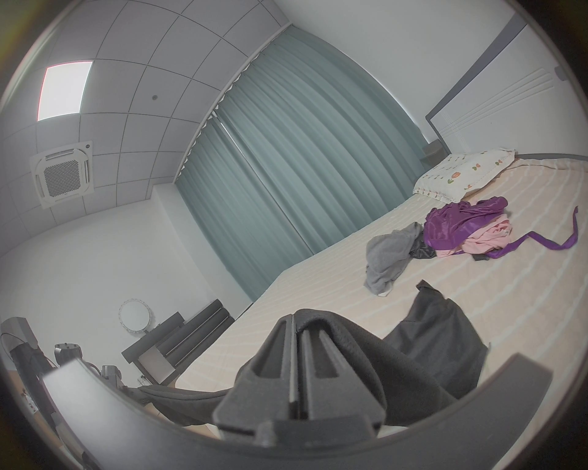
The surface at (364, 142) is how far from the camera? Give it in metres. I'd say 1.323 metres.
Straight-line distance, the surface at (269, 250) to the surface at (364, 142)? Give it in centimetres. Estimated: 173.9 centimetres.
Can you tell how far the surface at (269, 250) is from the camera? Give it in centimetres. Roughly 217.9 centimetres from the viewpoint.
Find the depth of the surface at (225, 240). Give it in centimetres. It's 248.6 centimetres away.
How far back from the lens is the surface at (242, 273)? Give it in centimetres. 259.1 centimetres.
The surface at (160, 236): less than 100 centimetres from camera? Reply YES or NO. NO
